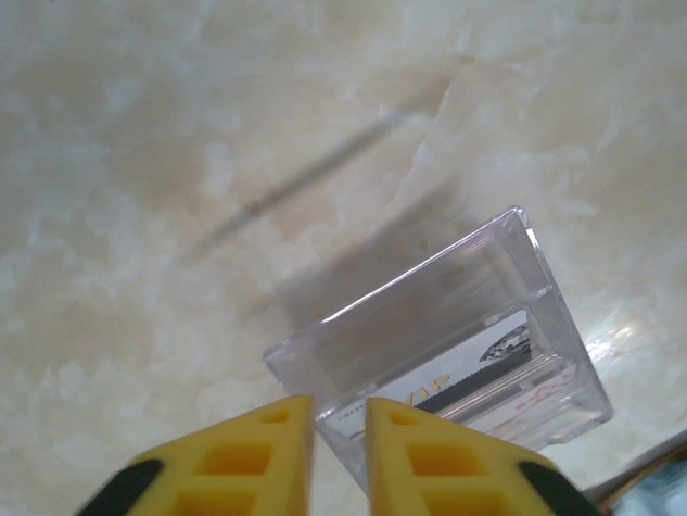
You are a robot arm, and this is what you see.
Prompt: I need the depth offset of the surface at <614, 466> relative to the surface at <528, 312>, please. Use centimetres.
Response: 6.4 centimeters more distance.

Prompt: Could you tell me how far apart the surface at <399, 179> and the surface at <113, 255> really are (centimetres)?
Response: About 14.5 centimeters.

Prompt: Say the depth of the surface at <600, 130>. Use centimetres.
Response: Its depth is about 20.0 centimeters.

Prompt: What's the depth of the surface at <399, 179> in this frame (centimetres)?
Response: 20.3 centimeters from the camera.

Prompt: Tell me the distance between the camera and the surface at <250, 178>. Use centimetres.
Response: About 20.3 centimeters.

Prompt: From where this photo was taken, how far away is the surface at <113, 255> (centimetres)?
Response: That's 20.8 centimeters.

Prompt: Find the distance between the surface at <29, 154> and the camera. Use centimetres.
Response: Roughly 20.1 centimeters from the viewpoint.

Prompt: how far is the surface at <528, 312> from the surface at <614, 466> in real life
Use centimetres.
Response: Around 13.2 centimeters, point to point.

